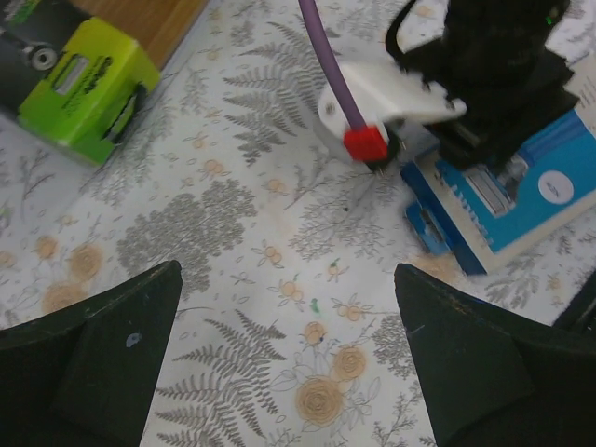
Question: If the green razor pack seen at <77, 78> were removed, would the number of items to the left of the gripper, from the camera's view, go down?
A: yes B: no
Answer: A: yes

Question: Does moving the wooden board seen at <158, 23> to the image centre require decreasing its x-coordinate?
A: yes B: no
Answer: B: no

